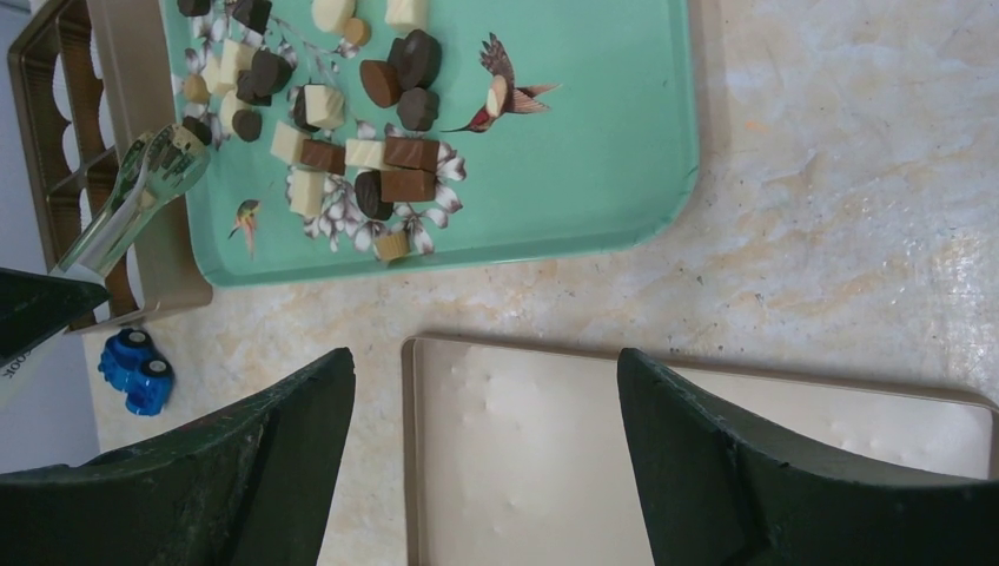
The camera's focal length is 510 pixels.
Which side of the frame, right or left, holds the blue toy car?
[A] left
[B] right
A

If you stood beside the camera facing the same way as the lens, which side is the blue toy car on, left or right?
[A] left
[B] right
A

